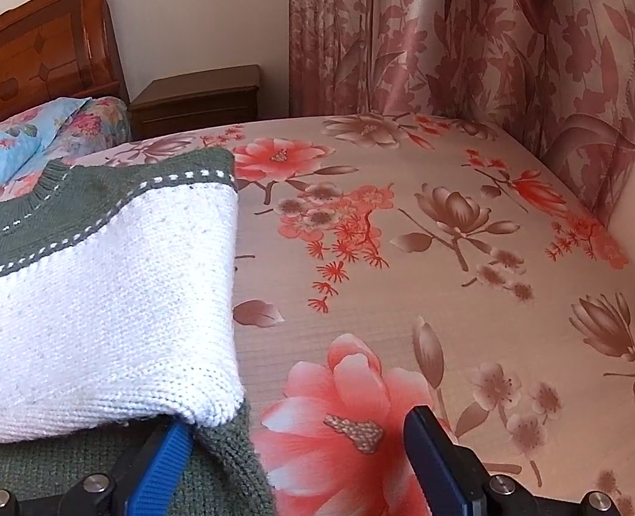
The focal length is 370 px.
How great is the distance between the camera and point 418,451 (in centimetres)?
9.4

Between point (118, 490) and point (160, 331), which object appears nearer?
point (118, 490)

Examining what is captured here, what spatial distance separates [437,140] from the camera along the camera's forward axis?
1.008 ft

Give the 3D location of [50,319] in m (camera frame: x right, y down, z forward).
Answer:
(-0.122, 0.024, 0.133)

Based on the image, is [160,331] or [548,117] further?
[548,117]

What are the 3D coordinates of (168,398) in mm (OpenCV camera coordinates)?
(-45, 41, 98)

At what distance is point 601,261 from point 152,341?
272mm

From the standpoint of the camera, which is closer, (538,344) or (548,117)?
(538,344)

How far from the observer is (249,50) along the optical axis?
1352 millimetres

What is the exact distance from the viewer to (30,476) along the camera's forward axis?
3.48 inches

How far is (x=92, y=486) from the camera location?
60 millimetres

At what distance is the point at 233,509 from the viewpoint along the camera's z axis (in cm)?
9.2

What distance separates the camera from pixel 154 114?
1.149 m

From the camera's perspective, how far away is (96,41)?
42.97 inches

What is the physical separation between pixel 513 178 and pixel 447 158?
0.058 m

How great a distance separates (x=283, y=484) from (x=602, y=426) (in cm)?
14.6

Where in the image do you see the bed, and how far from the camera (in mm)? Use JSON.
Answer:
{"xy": [507, 326], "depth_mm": 158}

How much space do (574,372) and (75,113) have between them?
1520mm
